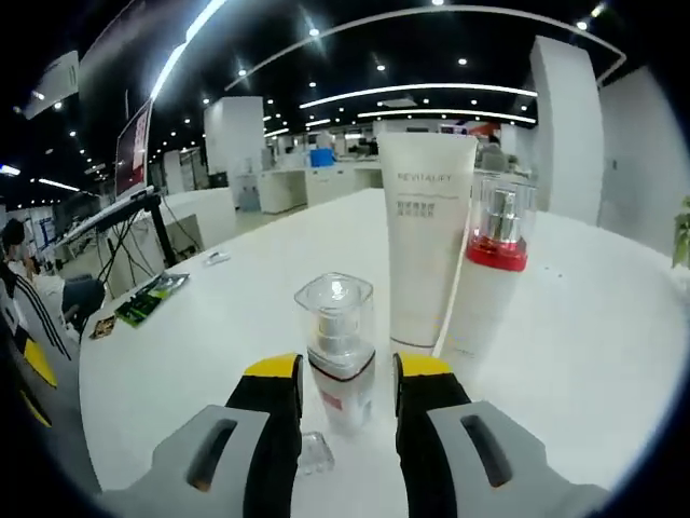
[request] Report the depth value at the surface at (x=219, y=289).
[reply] 0.32 m
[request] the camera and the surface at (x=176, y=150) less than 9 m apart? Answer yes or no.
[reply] yes
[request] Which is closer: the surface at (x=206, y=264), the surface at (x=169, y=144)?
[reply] the surface at (x=206, y=264)
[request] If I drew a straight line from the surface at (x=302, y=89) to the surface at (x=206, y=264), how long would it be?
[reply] 5.19 m
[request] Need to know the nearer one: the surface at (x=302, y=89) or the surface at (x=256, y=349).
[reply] the surface at (x=256, y=349)
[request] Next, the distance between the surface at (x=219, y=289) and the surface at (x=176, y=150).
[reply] 6.21 m
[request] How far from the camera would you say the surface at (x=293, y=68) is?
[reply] 3.07 m
